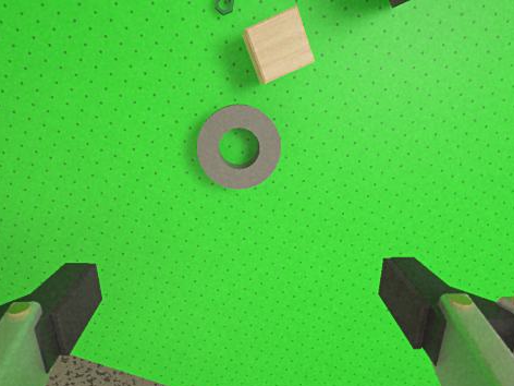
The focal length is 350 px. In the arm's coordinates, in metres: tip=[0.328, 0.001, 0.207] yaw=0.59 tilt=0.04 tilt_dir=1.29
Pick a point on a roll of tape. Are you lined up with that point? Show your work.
Roll of tape: at (249, 168)
Where the gripper would land: (230, 157)
Gap right in the image ~ 0.016 m
Gap up in the image ~ -0.006 m
Image right, in the arm's axes = (cos(yaw), sin(yaw)) = (cos(0.59), sin(0.59)) = (0.831, 0.556)
Image up, in the arm's axes = (-sin(yaw), cos(yaw)) = (-0.556, 0.831)
Move = gap right * image right + gap up * image up = 0.016 * (0.831, 0.556) + (-0.006) * (-0.556, 0.831) = (0.017, 0.004) m
New position = tip + move = (0.328, 0.001) + (0.017, 0.004) = (0.345, 0.005) m
Distance to move = sqrt(0.017**2 + 0.004**2) = 0.017 m
Lined up (within 0.02 m)? 0.017 < 0.02, so yes
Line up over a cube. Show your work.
Cube: at (278, 45)
Where the gripper would land: (230, 157)
Gap right in the image ~ 0.034 m
Gap up in the image ~ 0.081 m
Image right, in the arm's axes = (cos(yaw), sin(yaw)) = (cos(0.59), sin(0.59)) = (0.831, 0.556)
Image up, in the arm's axes = (-sin(yaw), cos(yaw)) = (-0.556, 0.831)
Move = gap right * image right + gap up * image up = 0.034 * (0.831, 0.556) + 0.081 * (-0.556, 0.831) = (-0.017, 0.086) m
New position = tip + move = (0.328, 0.001) + (-0.017, 0.086) = (0.311, 0.087) m
Distance to move = sqrt((-0.017)**2 + 0.086**2) = 0.088 m
Lined up already (within 0.02 m)? 0.088 >= 0.02, so no
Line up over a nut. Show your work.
Nut: at (224, 11)
Where the gripper would land: (230, 157)
Gap right in the image ~ -0.001 m
Gap up in the image ~ 0.106 m
Image right, in the arm's axes = (cos(yaw), sin(yaw)) = (cos(0.59), sin(0.59)) = (0.831, 0.556)
Image up, in the arm's axes = (-sin(yaw), cos(yaw)) = (-0.556, 0.831)
Move = gap right * image right + gap up * image up = -0.001 * (0.831, 0.556) + 0.106 * (-0.556, 0.831) = (-0.060, 0.088) m
New position = tip + move = (0.328, 0.001) + (-0.060, 0.088) = (0.268, 0.089) m
Distance to move = sqrt((-0.060)**2 + 0.088**2) = 0.107 m
Lined up already (within 0.02 m)? 0.107 >= 0.02, so no
